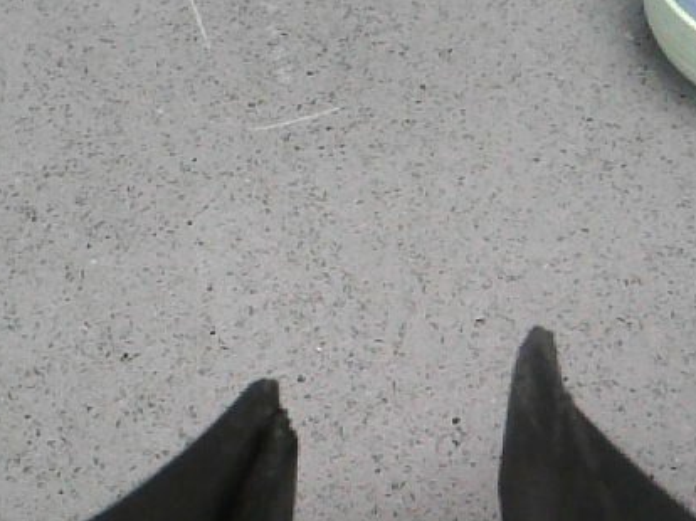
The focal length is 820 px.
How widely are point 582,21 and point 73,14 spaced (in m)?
0.24

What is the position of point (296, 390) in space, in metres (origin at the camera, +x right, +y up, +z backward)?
(-0.019, -0.048, -0.309)

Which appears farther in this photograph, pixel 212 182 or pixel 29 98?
pixel 29 98

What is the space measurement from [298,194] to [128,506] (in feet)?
0.89

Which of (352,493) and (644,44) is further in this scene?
(644,44)

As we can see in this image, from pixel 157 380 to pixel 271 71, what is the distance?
154mm

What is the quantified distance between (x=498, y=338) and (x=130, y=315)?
143mm

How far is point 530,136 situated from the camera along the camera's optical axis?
0.36 m

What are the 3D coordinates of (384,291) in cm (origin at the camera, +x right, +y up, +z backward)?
(1.4, -1.2, -32.6)

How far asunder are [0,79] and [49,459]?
0.19 metres

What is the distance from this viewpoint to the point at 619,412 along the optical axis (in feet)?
0.96

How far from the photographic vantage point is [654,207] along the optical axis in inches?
13.17

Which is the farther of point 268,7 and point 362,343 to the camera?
point 268,7

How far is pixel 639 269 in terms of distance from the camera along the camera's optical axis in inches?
12.66

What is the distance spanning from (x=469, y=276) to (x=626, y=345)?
65 millimetres

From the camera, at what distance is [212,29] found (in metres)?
0.40

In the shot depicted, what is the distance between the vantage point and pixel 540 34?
0.39 meters

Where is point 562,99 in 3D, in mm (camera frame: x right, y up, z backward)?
(97, 72, -365)

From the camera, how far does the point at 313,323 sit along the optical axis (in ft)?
1.06

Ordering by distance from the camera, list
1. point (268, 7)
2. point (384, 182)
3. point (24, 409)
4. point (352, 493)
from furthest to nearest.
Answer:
point (268, 7) > point (384, 182) > point (24, 409) > point (352, 493)

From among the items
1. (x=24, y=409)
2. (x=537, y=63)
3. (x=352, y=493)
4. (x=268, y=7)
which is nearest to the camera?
(x=352, y=493)

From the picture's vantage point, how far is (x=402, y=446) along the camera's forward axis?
29.5 cm

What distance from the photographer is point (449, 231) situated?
1.105 feet
